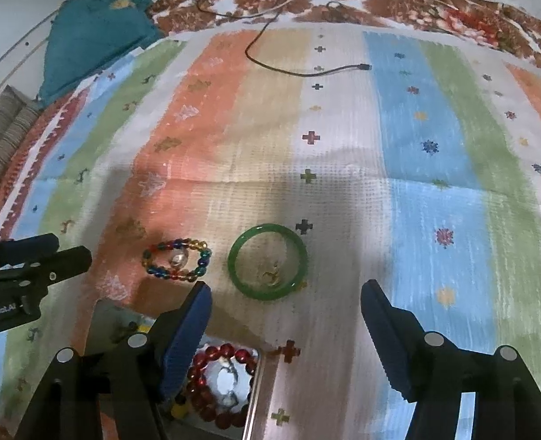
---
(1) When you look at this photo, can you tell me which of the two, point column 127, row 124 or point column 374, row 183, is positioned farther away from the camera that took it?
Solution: point column 127, row 124
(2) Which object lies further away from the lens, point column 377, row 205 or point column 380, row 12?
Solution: point column 380, row 12
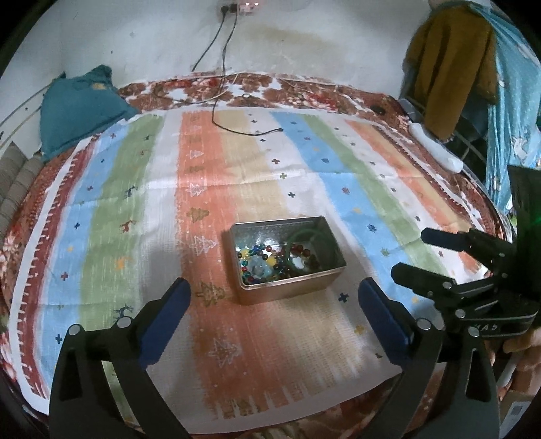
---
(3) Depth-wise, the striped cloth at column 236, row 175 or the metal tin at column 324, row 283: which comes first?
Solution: the metal tin
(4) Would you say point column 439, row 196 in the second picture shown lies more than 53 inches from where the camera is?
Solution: nope
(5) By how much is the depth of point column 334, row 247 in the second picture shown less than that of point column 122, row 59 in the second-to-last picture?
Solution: 9.2 inches
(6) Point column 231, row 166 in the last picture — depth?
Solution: approximately 17.6 inches
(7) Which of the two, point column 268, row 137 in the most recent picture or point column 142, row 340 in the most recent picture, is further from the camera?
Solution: point column 268, row 137 in the most recent picture
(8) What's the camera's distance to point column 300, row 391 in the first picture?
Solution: approximately 7.2 inches
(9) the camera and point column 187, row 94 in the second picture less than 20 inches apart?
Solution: nope
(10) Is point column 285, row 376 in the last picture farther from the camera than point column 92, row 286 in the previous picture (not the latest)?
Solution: nope
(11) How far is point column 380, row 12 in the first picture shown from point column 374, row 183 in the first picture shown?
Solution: approximately 20.7 inches
